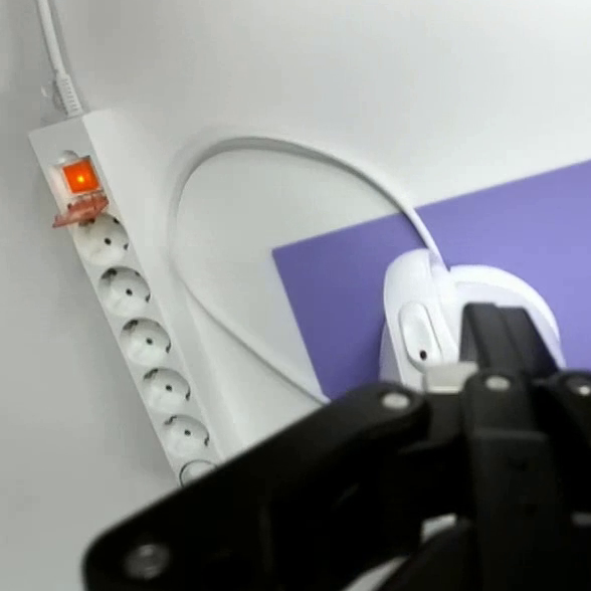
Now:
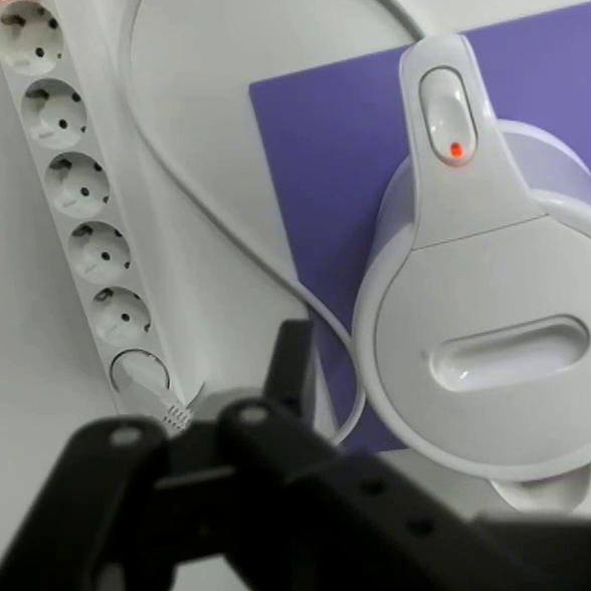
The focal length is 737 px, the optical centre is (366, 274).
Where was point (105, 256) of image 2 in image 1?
[168, 388]
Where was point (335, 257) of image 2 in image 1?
[349, 372]
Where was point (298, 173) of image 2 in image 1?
[314, 312]
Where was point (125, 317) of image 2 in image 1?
[187, 432]
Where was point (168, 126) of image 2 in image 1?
[209, 283]
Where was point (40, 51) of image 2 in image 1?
[108, 240]
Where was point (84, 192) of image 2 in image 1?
[149, 341]
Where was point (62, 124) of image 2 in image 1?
[128, 292]
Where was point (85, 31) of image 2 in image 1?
[141, 224]
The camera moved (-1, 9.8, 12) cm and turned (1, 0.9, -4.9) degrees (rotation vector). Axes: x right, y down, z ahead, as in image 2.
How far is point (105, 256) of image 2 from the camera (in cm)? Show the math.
In image 1: (168, 388)
Lens distortion: small
With the camera's turn undone = (168, 388) rotated by (-1, -0.9, 4.9) degrees = (145, 384)
Disparity in y = 384 - 256 = 128 px
Pixels from centre = 384 - 274 = 110 px
Depth = (focal length × move down - pixels from centre × move ahead) / disparity = (737 × 9.8 - 110 × 12) / 128 = (7222.6 - 1320) / 128 = 5902.6 / 128 = 46.1 cm
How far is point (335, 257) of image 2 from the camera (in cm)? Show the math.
In image 1: (349, 372)
Lens distortion: small
With the camera's turn undone = (349, 372) rotated by (-1, -0.9, 4.9) degrees = (328, 383)
Disparity in y = 383 - 257 = 126 px
Pixels from centre = 383 - 274 = 109 px
Depth = (focal length × move down - pixels from centre × move ahead) / disparity = (737 × 9.8 - 109 × 12) / 126 = (7222.6 - 1308) / 126 = 5914.6 / 126 = 46.9 cm
